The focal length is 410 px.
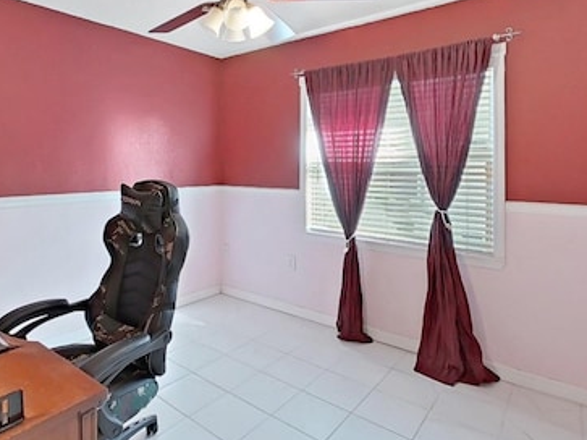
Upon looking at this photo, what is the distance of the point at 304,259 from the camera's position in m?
3.57

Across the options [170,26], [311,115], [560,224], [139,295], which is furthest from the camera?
[311,115]

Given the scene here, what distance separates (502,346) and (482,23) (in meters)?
2.00

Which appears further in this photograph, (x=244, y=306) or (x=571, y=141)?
(x=244, y=306)

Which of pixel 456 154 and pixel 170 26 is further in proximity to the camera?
pixel 456 154

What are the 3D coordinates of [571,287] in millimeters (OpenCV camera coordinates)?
(1489, 326, 2621)

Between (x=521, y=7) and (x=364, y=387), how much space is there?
8.05ft

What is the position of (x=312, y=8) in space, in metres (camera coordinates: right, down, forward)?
(0.12, -1.52, 2.76)

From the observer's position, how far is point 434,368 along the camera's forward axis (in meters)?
2.88

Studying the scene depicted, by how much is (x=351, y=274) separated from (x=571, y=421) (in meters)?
1.35

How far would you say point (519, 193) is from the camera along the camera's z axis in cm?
270

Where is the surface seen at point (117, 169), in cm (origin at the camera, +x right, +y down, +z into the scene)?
(-144, -42, 305)

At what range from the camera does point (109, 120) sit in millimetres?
2936

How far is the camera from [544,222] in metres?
2.65

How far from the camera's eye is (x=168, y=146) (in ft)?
11.3

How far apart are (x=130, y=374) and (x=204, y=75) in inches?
115

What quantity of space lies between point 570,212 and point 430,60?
3.90 ft

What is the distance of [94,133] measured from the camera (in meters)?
2.85

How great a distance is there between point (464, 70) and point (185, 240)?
81.1 inches

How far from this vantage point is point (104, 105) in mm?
2884

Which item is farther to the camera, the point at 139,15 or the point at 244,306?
the point at 244,306

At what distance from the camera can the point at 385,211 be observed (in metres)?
3.15

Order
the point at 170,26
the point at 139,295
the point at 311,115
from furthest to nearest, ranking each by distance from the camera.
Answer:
the point at 311,115 > the point at 170,26 > the point at 139,295
